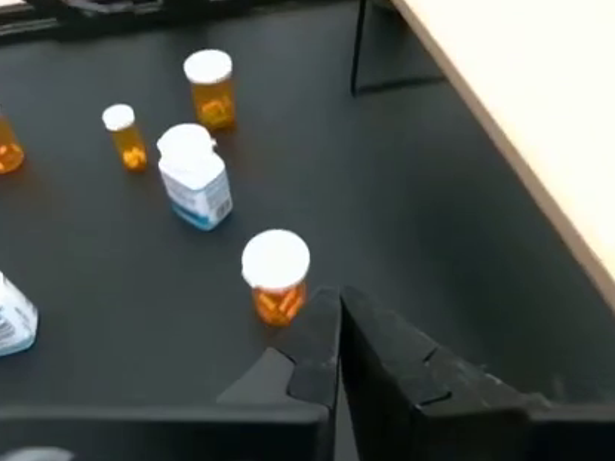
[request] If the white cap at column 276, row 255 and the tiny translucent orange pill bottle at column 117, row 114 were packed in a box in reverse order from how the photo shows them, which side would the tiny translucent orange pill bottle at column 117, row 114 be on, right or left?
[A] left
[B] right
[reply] B
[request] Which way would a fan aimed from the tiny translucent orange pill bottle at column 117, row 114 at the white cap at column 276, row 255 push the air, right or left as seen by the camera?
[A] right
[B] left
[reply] A
